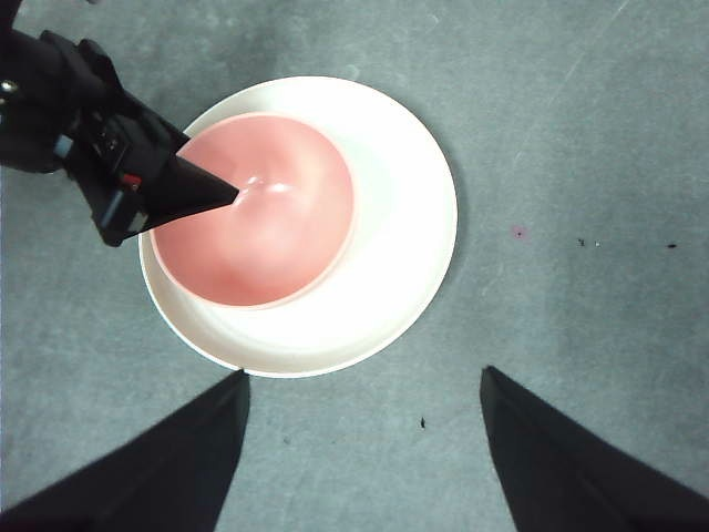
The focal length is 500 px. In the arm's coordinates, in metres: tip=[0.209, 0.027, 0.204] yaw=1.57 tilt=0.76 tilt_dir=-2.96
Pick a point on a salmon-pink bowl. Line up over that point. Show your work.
Salmon-pink bowl: at (260, 212)
Where the gripper would land: (414, 428)
Gap right in the image ≈ -0.100 m
Gap up in the image ≈ 0.141 m
Image right, in the arm's axes = (cos(yaw), sin(yaw)) = (cos(1.57), sin(1.57)) = (0.001, 1.000)
Image up, in the arm's axes = (-sin(yaw), cos(yaw)) = (-1.000, 0.001)
Move = gap right · image right + gap up · image up = -0.100 · (0.001, 1.000) + 0.141 · (-1.000, 0.001) = (-0.141, -0.100) m
Goal = tip + move = (0.209, 0.027) + (-0.141, -0.100) = (0.068, -0.073) m
Distance to move = √((-0.141)² + (-0.100)²) = 0.173 m
Lined up before moving (within 0.02 m)? 0.173 ≥ 0.02, so no
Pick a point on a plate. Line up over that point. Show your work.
Plate: at (399, 212)
Where the gripper would land: (414, 428)
Gap right in the image ≈ -0.004 m
Gap up in the image ≈ 0.134 m
Image right, in the arm's axes = (cos(yaw), sin(yaw)) = (cos(1.57), sin(1.57)) = (0.001, 1.000)
Image up, in the arm's axes = (-sin(yaw), cos(yaw)) = (-1.000, 0.001)
Move = gap right · image right + gap up · image up = -0.004 · (0.001, 1.000) + 0.134 · (-1.000, 0.001) = (-0.134, -0.004) m
Goal = tip + move = (0.209, 0.027) + (-0.134, -0.004) = (0.075, 0.023) m
Distance to move = √((-0.134)² + (-0.004)²) = 0.134 m
Lined up before moving (within 0.02 m)? 0.134 ≥ 0.02, so no
